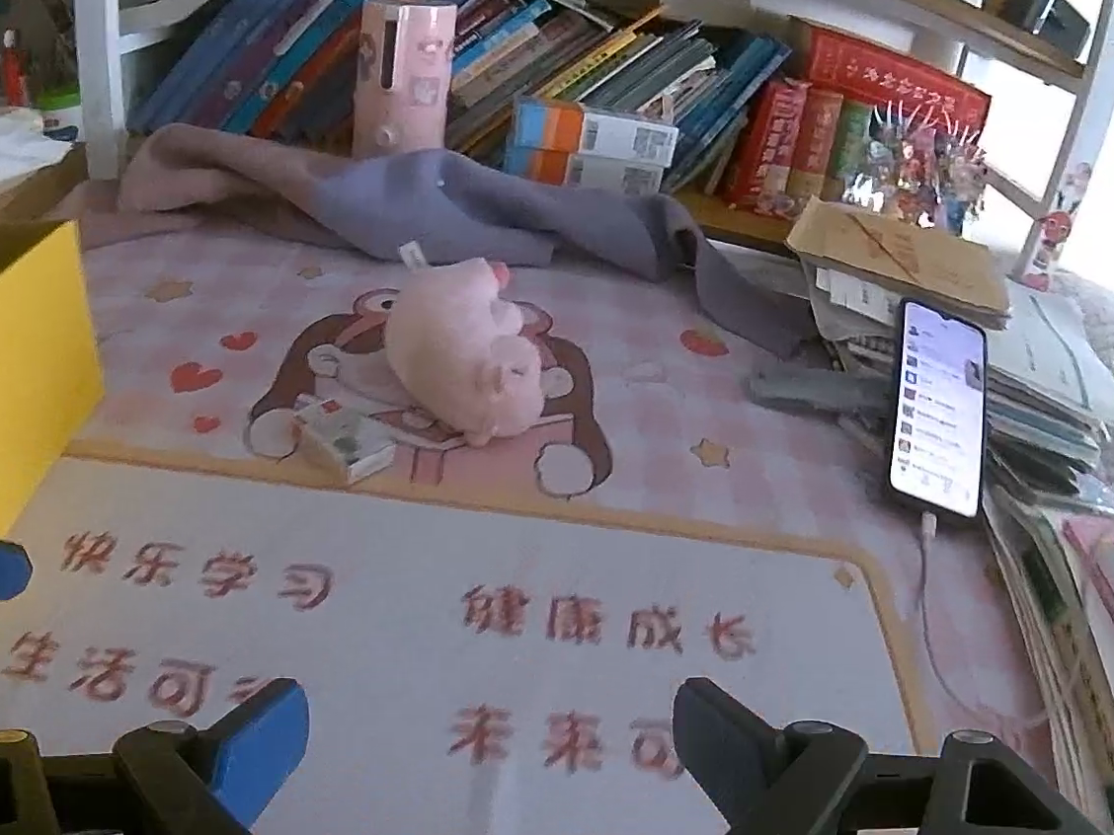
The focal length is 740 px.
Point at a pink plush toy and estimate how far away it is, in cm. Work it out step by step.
Location: (465, 352)
Edges: (392, 369), (523, 312)
Apparent size = √((523 − 392)² + (369 − 312)²) = 143 px
True size ≈ 8.0 cm
Depth = focal length × true size ÷ apparent size = 740 × 8.0 ÷ 143 = 41.4 cm
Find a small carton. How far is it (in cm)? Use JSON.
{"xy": [347, 441], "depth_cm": 37.4}
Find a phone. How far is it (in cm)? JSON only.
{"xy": [939, 407], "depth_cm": 41.7}
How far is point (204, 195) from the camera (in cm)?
54.7
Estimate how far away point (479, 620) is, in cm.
32.2
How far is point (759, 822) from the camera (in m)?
0.069
